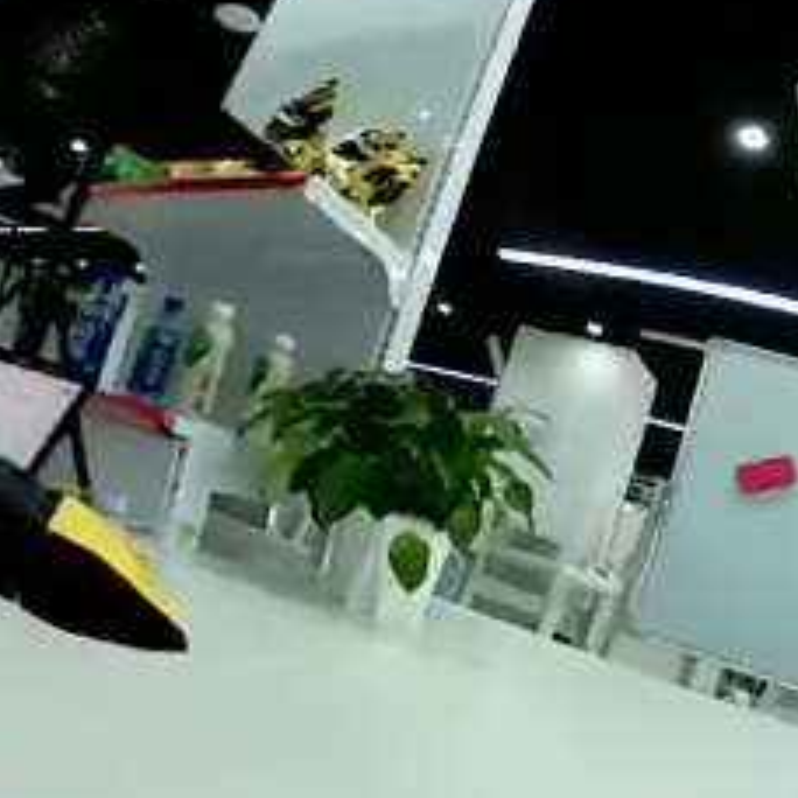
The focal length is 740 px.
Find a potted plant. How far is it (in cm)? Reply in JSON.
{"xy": [383, 453], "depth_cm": 85.1}
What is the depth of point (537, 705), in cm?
70.1
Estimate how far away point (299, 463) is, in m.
0.91
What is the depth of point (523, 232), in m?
4.66
